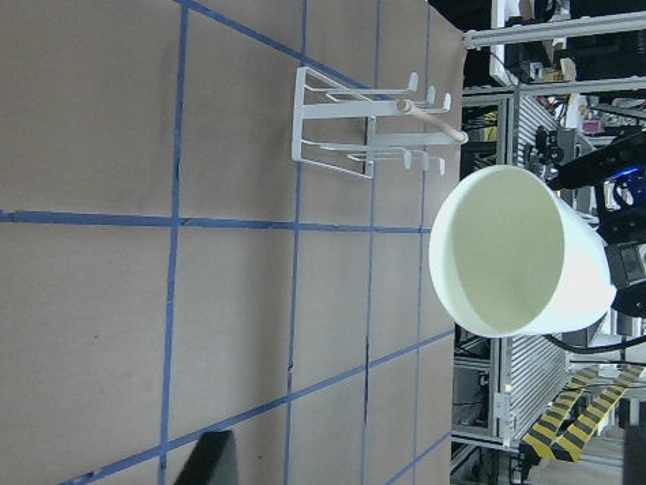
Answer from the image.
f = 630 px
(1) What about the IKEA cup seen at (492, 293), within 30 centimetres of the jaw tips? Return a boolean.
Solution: true
